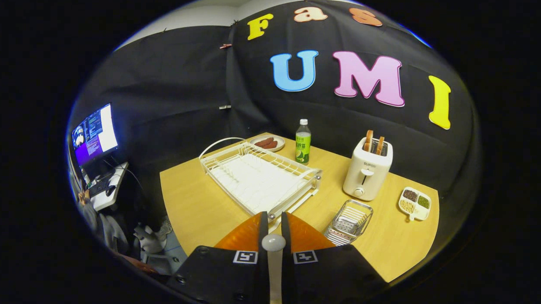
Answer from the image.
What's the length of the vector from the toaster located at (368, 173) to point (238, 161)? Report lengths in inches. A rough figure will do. 20
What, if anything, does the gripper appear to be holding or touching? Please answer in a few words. A pale, round-ended object
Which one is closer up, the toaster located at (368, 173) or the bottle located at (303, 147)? toaster
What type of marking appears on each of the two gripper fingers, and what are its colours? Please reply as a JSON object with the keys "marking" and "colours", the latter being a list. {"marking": "square fiducial marker", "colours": ["black", "white"]}
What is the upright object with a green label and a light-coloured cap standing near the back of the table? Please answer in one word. Bottle
